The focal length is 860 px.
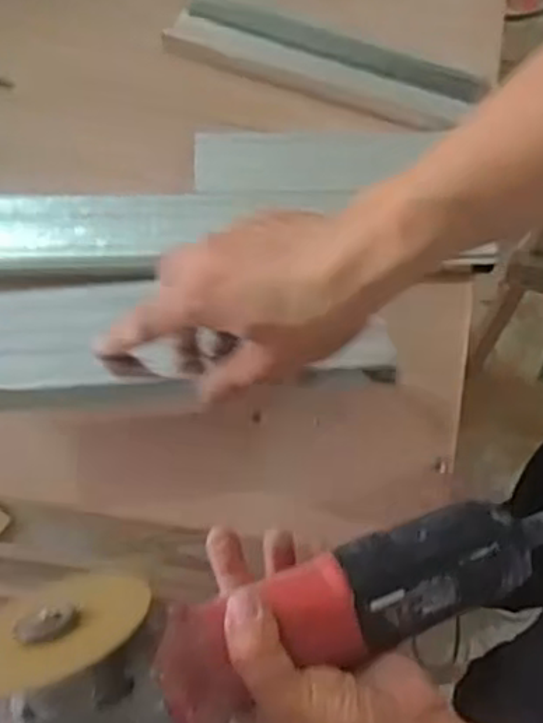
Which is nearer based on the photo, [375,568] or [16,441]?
[375,568]

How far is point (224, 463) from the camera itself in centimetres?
55.5

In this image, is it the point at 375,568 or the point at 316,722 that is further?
the point at 375,568

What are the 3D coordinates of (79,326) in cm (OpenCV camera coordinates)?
(-12.2, -2.1, 56.7)

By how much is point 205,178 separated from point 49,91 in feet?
0.45

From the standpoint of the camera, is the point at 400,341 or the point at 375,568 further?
the point at 400,341

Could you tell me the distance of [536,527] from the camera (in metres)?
0.45

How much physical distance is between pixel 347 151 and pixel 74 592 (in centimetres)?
34.9

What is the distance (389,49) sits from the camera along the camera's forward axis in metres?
0.65

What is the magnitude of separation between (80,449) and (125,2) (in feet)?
1.10

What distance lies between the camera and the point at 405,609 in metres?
0.42

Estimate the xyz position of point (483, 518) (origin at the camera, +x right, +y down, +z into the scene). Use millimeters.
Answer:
(111, 82, 440)

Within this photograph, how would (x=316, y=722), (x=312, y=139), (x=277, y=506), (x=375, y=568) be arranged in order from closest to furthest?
(x=316, y=722)
(x=375, y=568)
(x=277, y=506)
(x=312, y=139)

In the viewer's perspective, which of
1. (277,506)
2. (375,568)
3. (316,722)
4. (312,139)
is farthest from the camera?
(312,139)

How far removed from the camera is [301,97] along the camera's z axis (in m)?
0.64

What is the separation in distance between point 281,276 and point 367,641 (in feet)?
0.60

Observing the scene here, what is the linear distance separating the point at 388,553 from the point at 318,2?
429 millimetres

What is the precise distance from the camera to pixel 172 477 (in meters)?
0.55

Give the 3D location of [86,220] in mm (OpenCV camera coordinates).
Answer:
(-121, -91, 588)

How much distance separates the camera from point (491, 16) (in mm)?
656

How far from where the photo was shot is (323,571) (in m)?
0.42

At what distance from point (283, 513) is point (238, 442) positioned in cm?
5.6

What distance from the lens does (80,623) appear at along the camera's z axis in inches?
15.56
